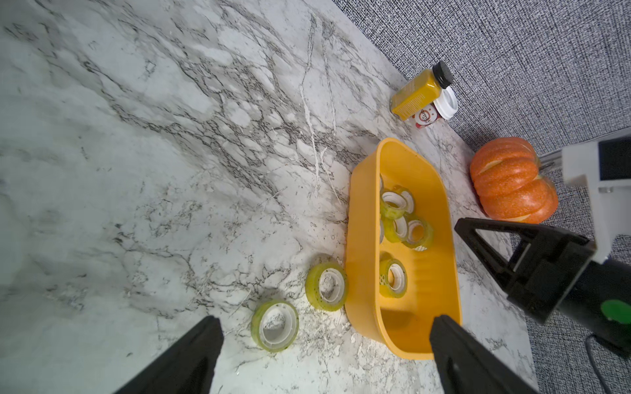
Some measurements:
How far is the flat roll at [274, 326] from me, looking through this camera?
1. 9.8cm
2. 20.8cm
2. 20.8cm
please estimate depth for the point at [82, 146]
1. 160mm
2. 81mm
1. 160mm
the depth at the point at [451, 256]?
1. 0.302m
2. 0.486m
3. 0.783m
1. 0.302m
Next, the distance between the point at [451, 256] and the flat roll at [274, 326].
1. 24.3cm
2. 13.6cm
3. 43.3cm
1. 24.3cm
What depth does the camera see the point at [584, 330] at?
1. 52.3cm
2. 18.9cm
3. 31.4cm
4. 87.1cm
1. 52.3cm
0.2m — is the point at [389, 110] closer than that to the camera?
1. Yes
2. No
2. No
